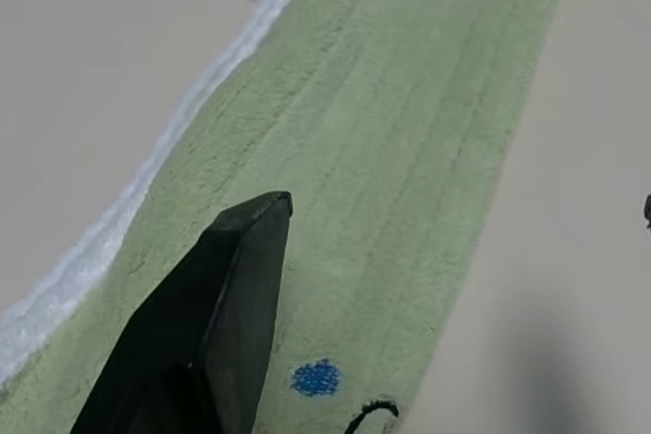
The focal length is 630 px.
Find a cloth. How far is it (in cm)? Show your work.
Position in the image: (375, 104)
Edge pixels: (203, 105), (452, 301)
Apparent size = sqrt((452 - 203)^2 + (301 - 105)^2) = 317 px
True size ≈ 10.8 cm
Distance from the camera = focal length * true size / apparent size = 630 * 10.8 / 317 = 21.5 cm
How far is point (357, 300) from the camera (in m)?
0.183
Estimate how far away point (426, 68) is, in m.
0.236
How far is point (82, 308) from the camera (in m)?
0.182
